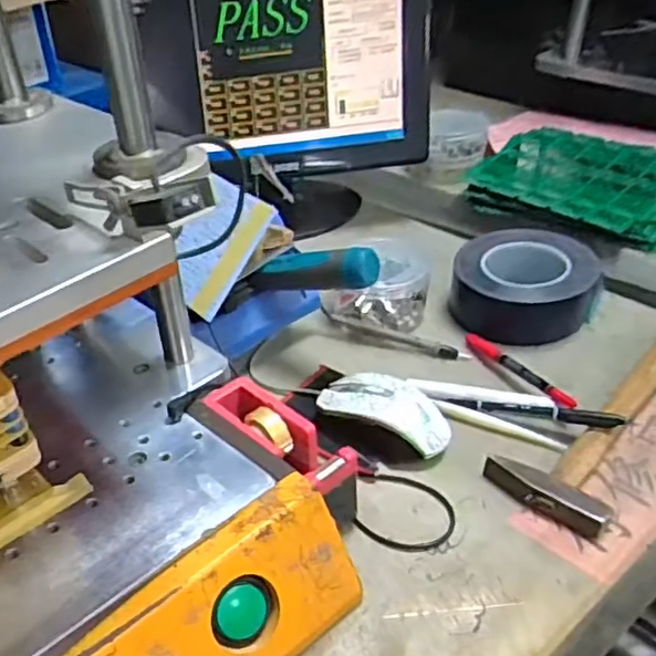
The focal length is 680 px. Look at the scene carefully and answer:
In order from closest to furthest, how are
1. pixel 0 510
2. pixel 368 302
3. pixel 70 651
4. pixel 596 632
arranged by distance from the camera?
pixel 70 651 < pixel 0 510 < pixel 596 632 < pixel 368 302

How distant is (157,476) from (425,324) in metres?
0.380

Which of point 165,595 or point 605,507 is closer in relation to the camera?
point 165,595

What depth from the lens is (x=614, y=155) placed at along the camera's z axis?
3.146ft

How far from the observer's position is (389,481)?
55.1 cm

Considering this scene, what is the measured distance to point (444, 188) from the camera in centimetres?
97.5

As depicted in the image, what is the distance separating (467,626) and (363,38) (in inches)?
25.17

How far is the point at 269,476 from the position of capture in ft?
1.458

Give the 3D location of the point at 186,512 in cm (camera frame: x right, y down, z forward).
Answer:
(-9.2, 12.0, 41.8)

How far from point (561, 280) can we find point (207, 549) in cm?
45.8

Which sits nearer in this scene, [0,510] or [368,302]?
[0,510]

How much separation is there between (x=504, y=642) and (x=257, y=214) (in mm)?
386

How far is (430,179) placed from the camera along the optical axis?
0.992 m

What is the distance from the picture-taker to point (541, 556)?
49.1cm

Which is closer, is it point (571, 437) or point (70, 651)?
point (70, 651)

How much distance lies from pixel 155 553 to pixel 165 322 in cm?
20.3

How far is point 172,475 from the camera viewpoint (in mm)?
447

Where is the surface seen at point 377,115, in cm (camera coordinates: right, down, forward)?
(4.8, -22.7, 84.9)

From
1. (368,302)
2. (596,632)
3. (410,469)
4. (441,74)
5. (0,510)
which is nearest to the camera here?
(0,510)

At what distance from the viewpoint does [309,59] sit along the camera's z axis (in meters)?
0.830

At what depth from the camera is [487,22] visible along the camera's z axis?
1.404m

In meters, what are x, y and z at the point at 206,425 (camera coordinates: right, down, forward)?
(-0.090, 0.073, 0.489)

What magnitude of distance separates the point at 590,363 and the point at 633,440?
0.107 meters
